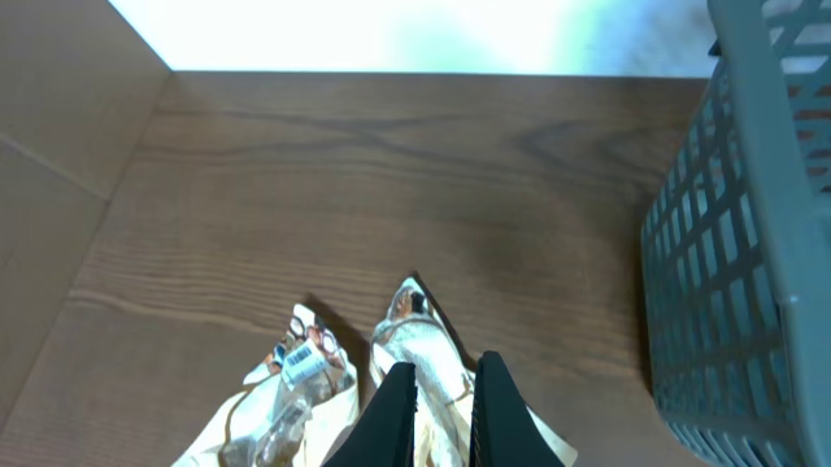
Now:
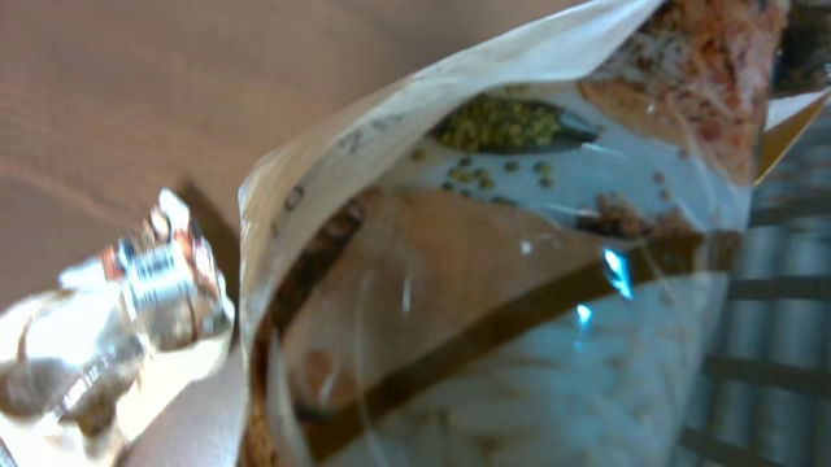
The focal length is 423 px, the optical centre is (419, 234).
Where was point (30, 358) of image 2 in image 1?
[232, 440]
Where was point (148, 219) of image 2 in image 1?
[289, 329]
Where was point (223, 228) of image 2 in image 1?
[340, 320]
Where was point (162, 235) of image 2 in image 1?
[300, 335]
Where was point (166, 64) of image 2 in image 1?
[281, 223]
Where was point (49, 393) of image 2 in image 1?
[250, 457]
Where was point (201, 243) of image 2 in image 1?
[325, 332]
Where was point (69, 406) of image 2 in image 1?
[264, 459]
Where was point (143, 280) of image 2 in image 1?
[293, 366]
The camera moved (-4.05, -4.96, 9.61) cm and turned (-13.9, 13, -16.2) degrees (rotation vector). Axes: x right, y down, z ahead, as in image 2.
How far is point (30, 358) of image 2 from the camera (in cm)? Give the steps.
Same point in image 1: (232, 440)
Lens distortion: small
Without the rotation = (232, 440) rotated by (13.9, -13, 16.2) degrees = (81, 269)
Shift in y = 269 - 358 = -89 px
Pixels from centre = 269 - 234 = 35 px
Depth = (focal length * move down - pixels from centre * move ahead) / shift = (423 * (-4.96) - 35 * 9.61) / (-89) = (-2098.08 - 336.35) / (-89) = -2434.43 / (-89) = 27.4 cm
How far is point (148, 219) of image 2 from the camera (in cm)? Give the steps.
Same point in image 1: (289, 329)
Lens distortion: small
Without the rotation = (289, 329) rotated by (13.9, -13, 16.2) degrees = (168, 172)
Shift in y = 172 - 219 = -47 px
Pixels from centre = 172 - 234 = -62 px
Depth = (focal length * move down - pixels from centre * move ahead) / shift = (423 * (-4.96) - (-62) * 9.61) / (-47) = (-2098.08 - (-595.82)) / (-47) = -1502.26 / (-47) = 32.0 cm
